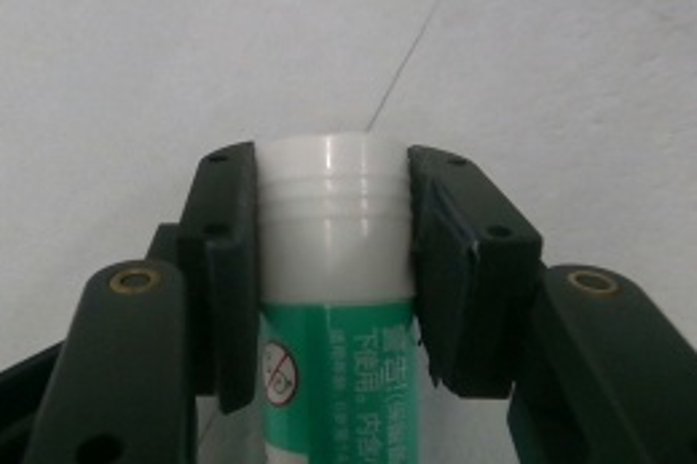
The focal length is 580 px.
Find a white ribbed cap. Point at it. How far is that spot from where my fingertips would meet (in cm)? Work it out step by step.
Where the fingertips would meet: pixel (318, 224), depth: about 10.8 cm
White ribbed cap: pixel (333, 178), depth: about 8.2 cm
Forward = object depth - fingertip depth = 8.2 - 10.8 = -2.6 cm
Right of the fingertips: about 0.1 cm
Down from the fingertips: about -0.5 cm
Straight-line distance = sqrt(forward^2 + right^2 + down^2) = sqrt((-2.6)^2 + 0.1^2 + (-0.5)^2) = 2.6 cm
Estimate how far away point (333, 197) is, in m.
0.081
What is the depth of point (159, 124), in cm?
11.6
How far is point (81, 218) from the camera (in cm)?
11.3
